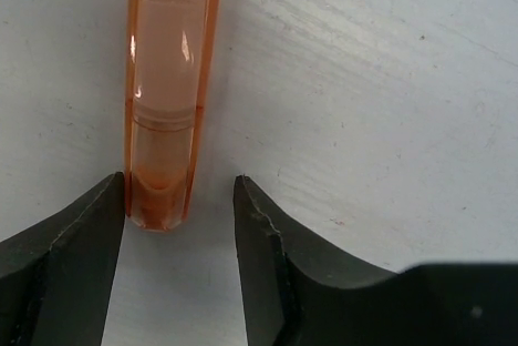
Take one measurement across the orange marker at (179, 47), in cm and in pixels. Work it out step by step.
Actual size ≈ 2.5 cm
Edges: (129, 46), (212, 49)
Size in pixels = sqrt((212 - 129)^2 + (49 - 46)^2) = 83 px
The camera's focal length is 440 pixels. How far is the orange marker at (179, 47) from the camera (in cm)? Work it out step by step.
Distance = focal length * actual size / size in pixels = 440 * 2.5 / 83 = 13.3 cm
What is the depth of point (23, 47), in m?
0.138
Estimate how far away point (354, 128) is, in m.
0.145
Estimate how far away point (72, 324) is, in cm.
9.0
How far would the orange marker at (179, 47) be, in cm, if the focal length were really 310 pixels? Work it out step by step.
Distance = focal length * actual size / size in pixels = 310 * 2.5 / 83 = 9.3 cm
